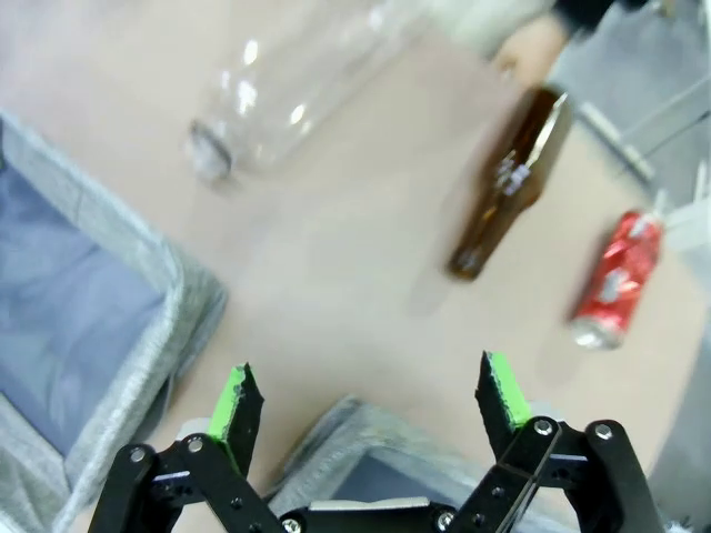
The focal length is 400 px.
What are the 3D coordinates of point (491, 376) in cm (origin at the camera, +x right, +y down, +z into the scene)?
(4.4, 3.3, 12.3)

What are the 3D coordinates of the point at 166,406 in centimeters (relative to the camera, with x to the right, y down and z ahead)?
(-12.7, 8.9, 24.1)

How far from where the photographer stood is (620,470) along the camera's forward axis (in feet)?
0.24

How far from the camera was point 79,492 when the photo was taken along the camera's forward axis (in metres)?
0.16

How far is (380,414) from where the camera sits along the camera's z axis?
10.99 inches

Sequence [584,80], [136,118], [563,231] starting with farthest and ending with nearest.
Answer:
[584,80] > [563,231] > [136,118]

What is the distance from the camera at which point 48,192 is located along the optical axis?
25.0cm

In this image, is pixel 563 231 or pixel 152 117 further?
pixel 563 231

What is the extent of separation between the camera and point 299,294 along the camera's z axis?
29.5 cm

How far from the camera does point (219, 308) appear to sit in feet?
0.91

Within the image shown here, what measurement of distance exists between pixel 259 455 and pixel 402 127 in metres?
0.28

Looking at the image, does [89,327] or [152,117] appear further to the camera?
[152,117]

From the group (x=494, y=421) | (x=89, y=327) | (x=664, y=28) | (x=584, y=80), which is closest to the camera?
(x=494, y=421)

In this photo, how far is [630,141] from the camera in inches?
54.23

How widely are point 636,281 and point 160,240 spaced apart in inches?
14.26

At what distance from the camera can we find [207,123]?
0.30 m

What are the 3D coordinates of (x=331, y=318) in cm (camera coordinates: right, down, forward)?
(-1.8, 3.2, 29.6)

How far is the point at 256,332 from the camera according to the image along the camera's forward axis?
28.5 centimetres

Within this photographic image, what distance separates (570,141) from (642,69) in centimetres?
184.5

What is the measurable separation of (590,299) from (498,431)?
254 millimetres

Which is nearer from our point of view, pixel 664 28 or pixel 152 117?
pixel 152 117

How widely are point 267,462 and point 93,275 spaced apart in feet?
0.63

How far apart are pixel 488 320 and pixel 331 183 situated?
6.55 inches
